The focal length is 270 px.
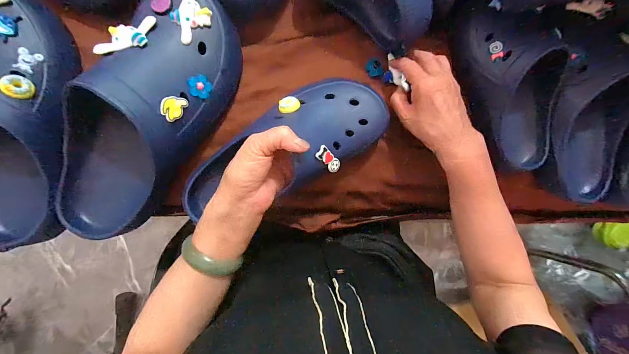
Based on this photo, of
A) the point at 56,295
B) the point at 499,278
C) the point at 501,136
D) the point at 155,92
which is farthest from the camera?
the point at 56,295

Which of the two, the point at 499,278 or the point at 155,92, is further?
the point at 499,278

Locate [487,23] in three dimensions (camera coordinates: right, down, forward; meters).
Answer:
(0.215, -0.191, 0.341)

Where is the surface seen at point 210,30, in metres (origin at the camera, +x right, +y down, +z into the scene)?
(-0.116, -0.163, 0.305)

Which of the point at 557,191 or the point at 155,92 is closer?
the point at 155,92

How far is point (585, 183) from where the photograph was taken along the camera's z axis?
38.2 cm

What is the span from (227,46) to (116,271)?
2.933 feet

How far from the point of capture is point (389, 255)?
387 mm

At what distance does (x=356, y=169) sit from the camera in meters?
0.378

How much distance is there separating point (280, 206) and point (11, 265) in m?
1.011

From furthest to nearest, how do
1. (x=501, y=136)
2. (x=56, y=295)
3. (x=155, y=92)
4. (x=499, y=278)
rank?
(x=56, y=295), (x=501, y=136), (x=499, y=278), (x=155, y=92)

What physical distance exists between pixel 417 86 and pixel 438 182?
0.437 ft

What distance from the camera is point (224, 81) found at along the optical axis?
12.66 inches

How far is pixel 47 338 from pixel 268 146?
1.105m

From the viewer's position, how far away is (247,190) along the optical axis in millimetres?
265

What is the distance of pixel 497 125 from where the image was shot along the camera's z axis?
0.356m

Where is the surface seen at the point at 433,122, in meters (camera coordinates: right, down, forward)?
(0.133, -0.061, 0.305)

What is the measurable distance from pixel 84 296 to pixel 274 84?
970mm

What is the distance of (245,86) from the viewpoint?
350mm

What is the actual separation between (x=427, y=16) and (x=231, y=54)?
23.0 cm

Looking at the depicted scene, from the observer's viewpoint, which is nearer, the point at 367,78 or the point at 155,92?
the point at 155,92

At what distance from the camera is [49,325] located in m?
0.847

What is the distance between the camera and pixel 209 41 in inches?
12.03
